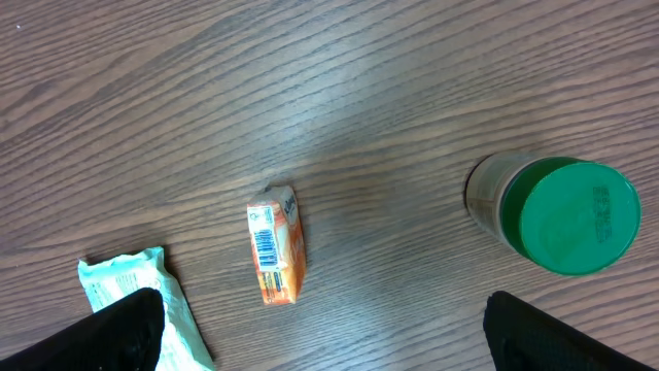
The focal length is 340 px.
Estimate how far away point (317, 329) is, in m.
0.289
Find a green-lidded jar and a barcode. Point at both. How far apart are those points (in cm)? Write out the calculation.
Green-lidded jar: at (557, 204), depth ≈ 18.2 cm
Barcode: at (266, 248), depth ≈ 22.3 cm
Gap in the image plane ≈ 17.0 cm
Depth gap = 22.3 - 18.2 = 4.1 cm
Distance = sqrt(gap in the image plane^2 + depth gap^2) = sqrt(17.0^2 + 4.1^2) = 17.5 cm
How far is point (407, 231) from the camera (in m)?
0.272
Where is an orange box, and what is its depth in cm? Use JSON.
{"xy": [273, 217], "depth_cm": 22.0}
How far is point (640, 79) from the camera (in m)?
0.246
